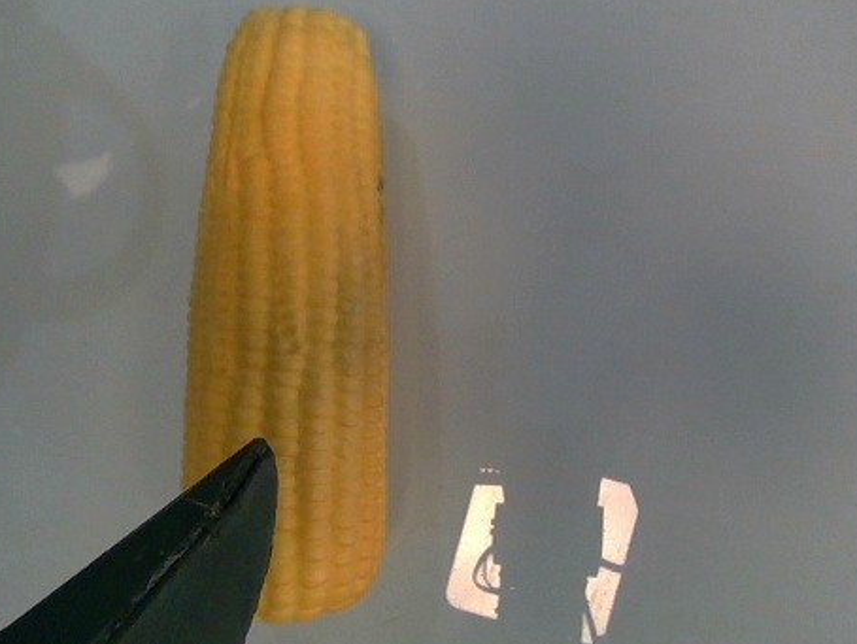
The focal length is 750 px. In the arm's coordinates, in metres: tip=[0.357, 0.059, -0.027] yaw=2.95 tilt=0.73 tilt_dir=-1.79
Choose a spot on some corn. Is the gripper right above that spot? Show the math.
Corn: pixel (289, 297)
Going straight down, the gripper lands at: (537, 463)
Error right in the picture ~ -0.060 m
Error up in the picture ~ 0.037 m
Picture right, in the arm's axes = (cos(yaw), sin(yaw)) = (cos(2.95), sin(2.95)) = (-0.982, 0.190)
Picture up, in the arm's axes = (-sin(yaw), cos(yaw)) = (-0.190, -0.982)
Move = error right * picture right + error up * picture up = -0.060 * (-0.982, 0.190) + 0.037 * (-0.190, -0.982) = (0.052, -0.048) m
Target = tip + move = (0.357, 0.059) + (0.052, -0.048) = (0.409, 0.011) m
Length of the move = sqrt(0.052**2 + (-0.048)**2) = 0.071 m
Lined up (within 0.02 m)? 0.071 >= 0.02, so no
